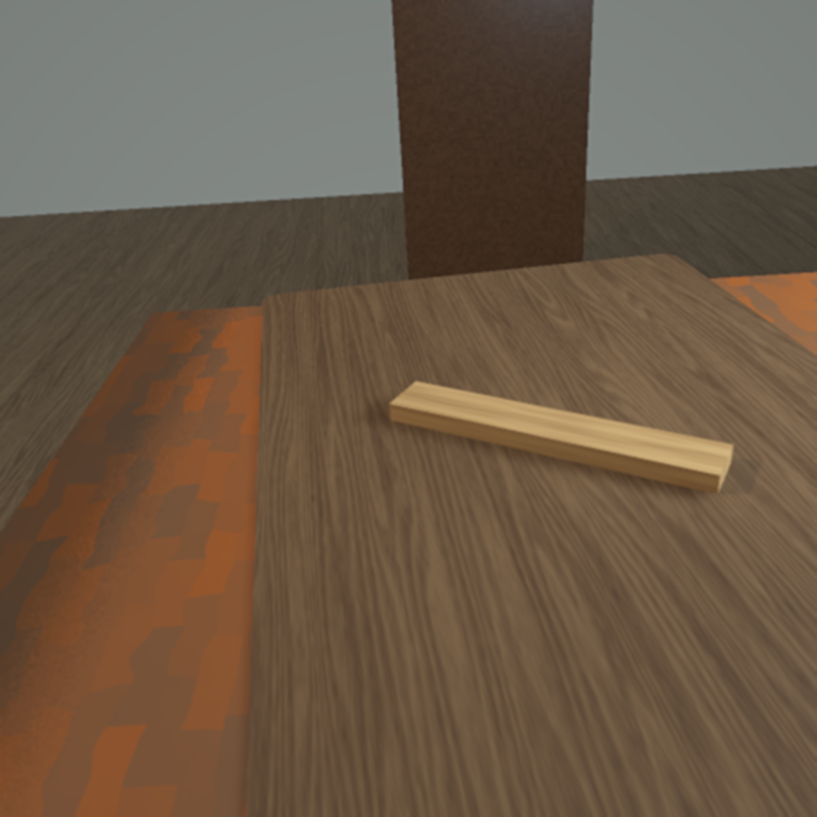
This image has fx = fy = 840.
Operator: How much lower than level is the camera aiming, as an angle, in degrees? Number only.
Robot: 28
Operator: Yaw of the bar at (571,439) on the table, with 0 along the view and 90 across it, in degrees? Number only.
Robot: 59
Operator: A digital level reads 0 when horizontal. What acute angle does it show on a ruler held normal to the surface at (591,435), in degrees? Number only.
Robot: 90
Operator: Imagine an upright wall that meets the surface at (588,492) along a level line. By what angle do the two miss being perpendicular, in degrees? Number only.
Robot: 0
